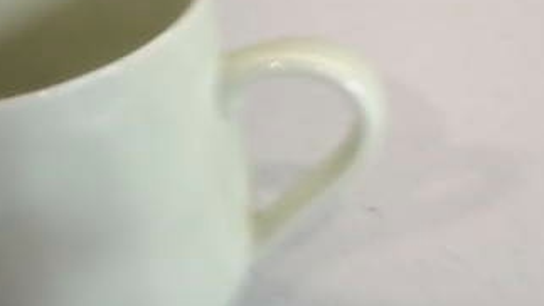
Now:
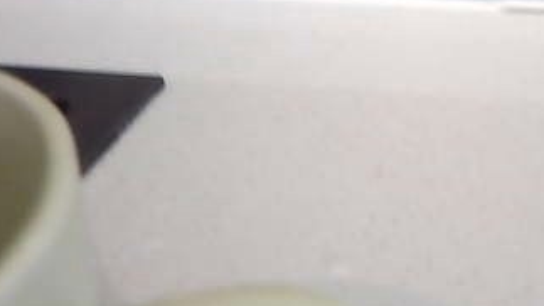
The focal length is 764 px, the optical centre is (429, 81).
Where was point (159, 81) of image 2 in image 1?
out of view
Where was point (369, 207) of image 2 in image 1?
[319, 29]
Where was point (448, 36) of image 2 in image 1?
out of view
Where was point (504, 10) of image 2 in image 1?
out of view
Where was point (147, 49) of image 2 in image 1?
out of view
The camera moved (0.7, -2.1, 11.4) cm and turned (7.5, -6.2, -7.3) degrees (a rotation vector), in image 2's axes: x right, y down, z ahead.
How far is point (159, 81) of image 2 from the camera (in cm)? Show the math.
Same point in image 1: out of view, so can't triangulate
Depth by eye ≈ 30.8 cm
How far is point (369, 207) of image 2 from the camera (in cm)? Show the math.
Same point in image 1: (319, 29)
Lens distortion: small
Corrected for the turn = (319, 29) rotated by (-7.5, 6.2, 7.3) degrees = (403, 121)
Parallax in y = 121 − 207 = -86 px
Pixels from centre = 121 − 81 = 40 px
Depth = (focal length × move down − pixels from centre × move ahead) ÷ parallax = (764 × (-2.1) − 40 × 11.4) ÷ (-86) = (-1604.4 − 456) ÷ (-86) = -2060.4 ÷ (-86) = 24.0 cm
